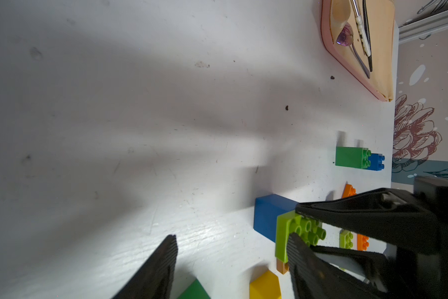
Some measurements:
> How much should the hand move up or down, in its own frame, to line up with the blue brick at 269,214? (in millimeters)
42 mm down.
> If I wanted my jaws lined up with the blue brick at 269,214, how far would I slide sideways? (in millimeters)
38 mm right.
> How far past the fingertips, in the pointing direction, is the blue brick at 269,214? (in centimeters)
5.5 cm.
